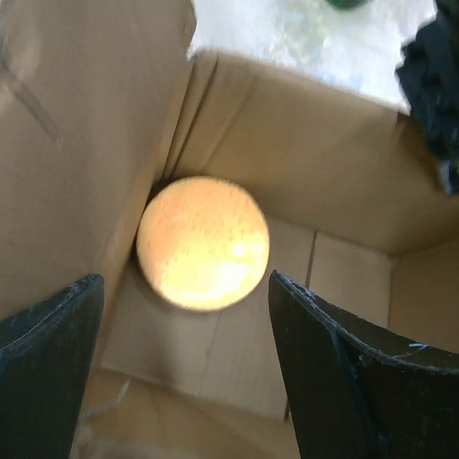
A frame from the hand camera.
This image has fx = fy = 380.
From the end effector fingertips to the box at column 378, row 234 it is 10 inches.
